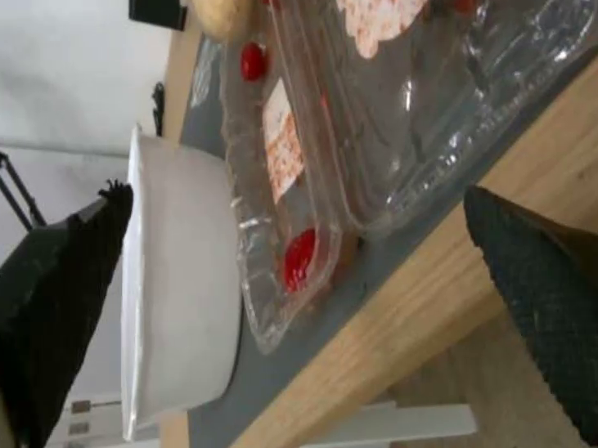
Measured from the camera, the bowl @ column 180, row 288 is 31.1 centimeters away.
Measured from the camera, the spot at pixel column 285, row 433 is 28.3 centimeters away.
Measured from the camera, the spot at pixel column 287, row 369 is 27.9 centimeters away.
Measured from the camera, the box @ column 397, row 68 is 17.6 centimeters away.
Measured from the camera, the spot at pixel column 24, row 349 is 7.2 centimeters away.
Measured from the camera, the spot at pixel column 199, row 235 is 32.9 centimeters away.
